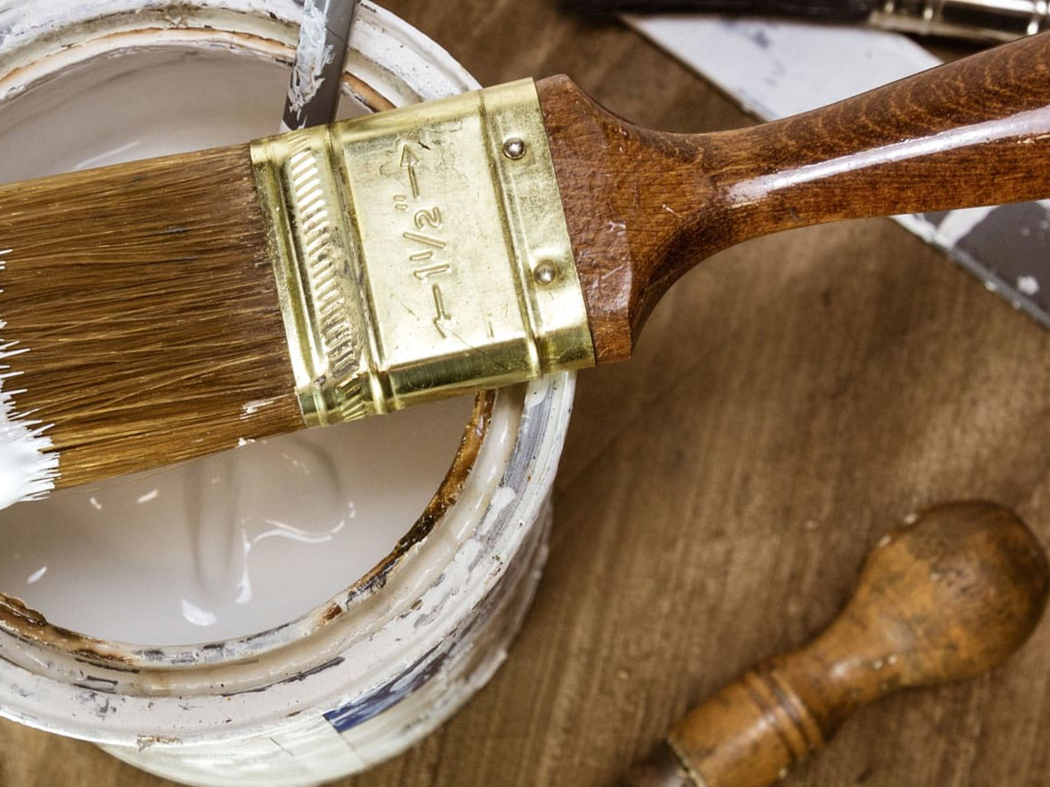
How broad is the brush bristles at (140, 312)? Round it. 4 centimeters
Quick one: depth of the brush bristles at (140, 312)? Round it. 22 centimeters
